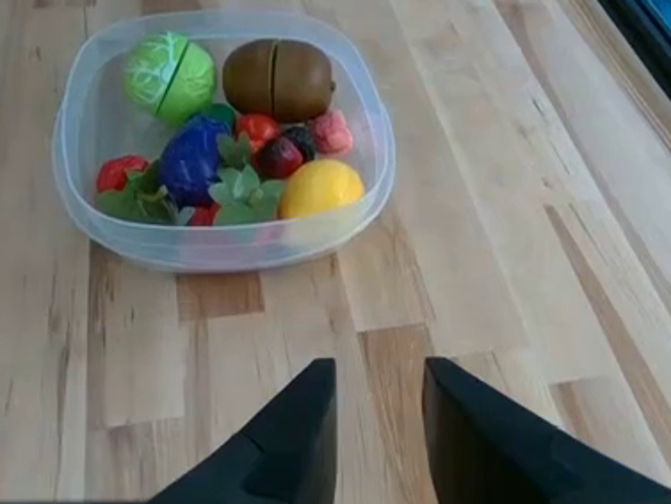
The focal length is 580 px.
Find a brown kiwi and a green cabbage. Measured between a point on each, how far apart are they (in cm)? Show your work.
Brown kiwi: pixel (278, 75), depth: about 33.0 cm
Green cabbage: pixel (166, 72), depth: about 31.8 cm
Offset in the image plane: about 6.1 cm
Depth offset = 33.0 - 31.8 = 1.2 cm
Straight-line distance = sqrt(offset in the image plane^2 + depth offset^2) = sqrt(6.1^2 + 1.2^2) = 6.2 cm
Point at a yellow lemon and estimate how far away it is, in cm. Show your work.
Position in the image: (319, 189)
Edges: (282, 195), (358, 176)
Size in the image = sqrt((358 - 282)^2 + (195 - 176)^2) = 78 px
Physical size: about 4.0 cm
Depth = focal length * physical size / size in the image = 580 * 4.0 / 78 = 29.7 cm
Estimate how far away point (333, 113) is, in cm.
33.7
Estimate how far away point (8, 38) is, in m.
0.39
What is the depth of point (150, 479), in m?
0.25
